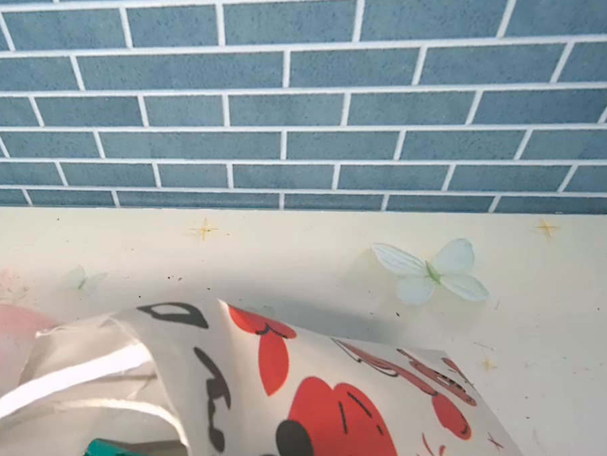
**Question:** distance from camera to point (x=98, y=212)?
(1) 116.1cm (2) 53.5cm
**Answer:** 2

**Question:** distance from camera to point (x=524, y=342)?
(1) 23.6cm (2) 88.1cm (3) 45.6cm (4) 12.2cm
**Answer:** 3

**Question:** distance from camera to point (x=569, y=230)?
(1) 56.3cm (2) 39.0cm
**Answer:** 1

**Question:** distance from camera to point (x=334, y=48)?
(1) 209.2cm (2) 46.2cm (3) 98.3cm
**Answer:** 2

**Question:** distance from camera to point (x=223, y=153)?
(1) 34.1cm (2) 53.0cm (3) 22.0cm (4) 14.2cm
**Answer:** 2

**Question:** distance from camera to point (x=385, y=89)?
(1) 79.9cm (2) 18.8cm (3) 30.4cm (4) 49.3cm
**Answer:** 4

